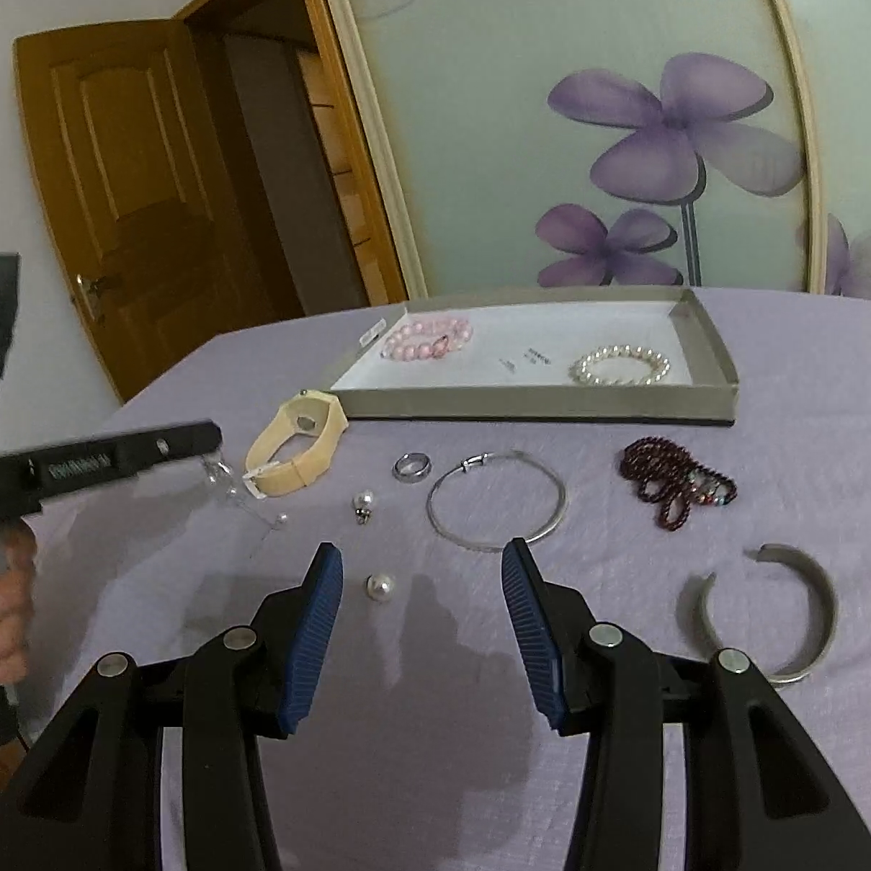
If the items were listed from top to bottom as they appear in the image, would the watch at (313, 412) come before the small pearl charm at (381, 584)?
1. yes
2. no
1
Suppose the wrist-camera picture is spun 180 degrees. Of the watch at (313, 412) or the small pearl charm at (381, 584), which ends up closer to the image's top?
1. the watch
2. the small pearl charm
2
